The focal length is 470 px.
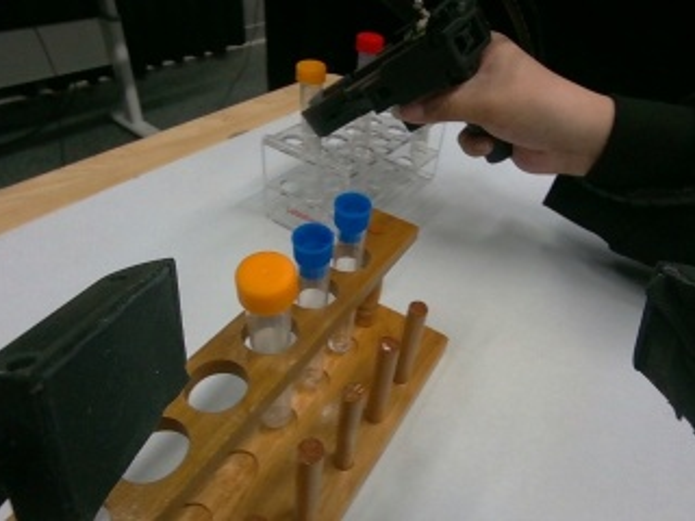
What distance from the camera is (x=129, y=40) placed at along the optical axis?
2.116 meters

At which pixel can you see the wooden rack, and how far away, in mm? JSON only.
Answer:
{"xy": [339, 359], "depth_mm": 272}

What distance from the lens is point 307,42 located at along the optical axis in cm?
143.7

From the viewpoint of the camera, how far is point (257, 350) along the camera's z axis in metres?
0.183

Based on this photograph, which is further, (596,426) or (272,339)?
(596,426)

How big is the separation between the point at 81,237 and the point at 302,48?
1271mm

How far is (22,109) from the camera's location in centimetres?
185.9

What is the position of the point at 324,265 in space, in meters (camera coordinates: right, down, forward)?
(-0.009, 0.002, 0.187)

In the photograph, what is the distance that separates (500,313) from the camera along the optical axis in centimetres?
33.0

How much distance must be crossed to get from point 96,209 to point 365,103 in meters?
0.240

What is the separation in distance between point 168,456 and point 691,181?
1.115 ft

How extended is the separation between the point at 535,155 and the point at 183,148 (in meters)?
0.373

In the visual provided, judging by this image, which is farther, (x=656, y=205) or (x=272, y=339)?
(x=656, y=205)

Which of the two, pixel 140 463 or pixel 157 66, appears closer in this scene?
pixel 140 463

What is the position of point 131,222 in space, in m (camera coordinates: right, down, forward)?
(-0.172, -0.030, 0.383)

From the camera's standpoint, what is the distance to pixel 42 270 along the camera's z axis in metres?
0.335

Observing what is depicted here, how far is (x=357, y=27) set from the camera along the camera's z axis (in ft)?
4.323

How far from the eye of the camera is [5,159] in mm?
1593
